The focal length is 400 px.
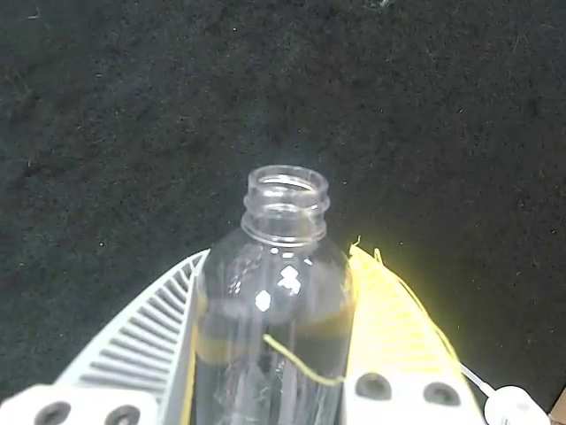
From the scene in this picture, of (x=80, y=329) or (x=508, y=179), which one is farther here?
(x=508, y=179)

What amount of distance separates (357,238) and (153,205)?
0.10m

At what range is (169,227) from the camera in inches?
7.19

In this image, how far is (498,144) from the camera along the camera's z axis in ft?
0.74

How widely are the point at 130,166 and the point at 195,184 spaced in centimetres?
3.0

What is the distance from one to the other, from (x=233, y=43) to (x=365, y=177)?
0.10 meters

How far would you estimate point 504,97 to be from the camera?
9.09 inches

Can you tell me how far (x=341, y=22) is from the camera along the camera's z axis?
22.0 cm

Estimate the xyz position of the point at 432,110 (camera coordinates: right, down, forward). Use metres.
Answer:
(0.087, -0.053, 0.220)

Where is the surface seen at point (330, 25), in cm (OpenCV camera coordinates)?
(3.1, -9.8, 21.8)

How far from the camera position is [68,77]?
186 mm

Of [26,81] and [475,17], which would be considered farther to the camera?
[475,17]

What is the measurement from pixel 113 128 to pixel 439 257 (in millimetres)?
171

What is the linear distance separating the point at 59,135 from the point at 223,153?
0.07 metres

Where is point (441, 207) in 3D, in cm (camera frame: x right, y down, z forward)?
(8.8, 0.0, 21.0)

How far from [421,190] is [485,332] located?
0.08 metres

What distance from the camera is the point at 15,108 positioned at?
17.9cm

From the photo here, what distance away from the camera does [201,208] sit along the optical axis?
0.613ft

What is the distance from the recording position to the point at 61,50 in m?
0.19

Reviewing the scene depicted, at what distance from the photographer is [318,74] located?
21.1 cm

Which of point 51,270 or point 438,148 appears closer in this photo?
point 51,270
